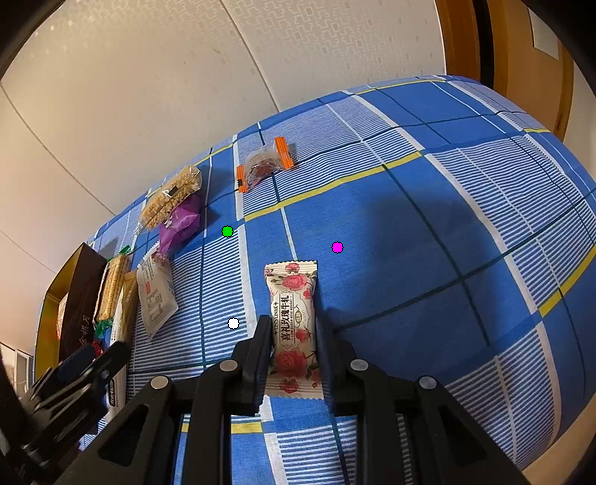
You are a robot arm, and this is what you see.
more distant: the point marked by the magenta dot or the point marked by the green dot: The point marked by the green dot
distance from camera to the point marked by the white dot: 14.6 cm
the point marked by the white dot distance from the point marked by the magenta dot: 8.5 cm
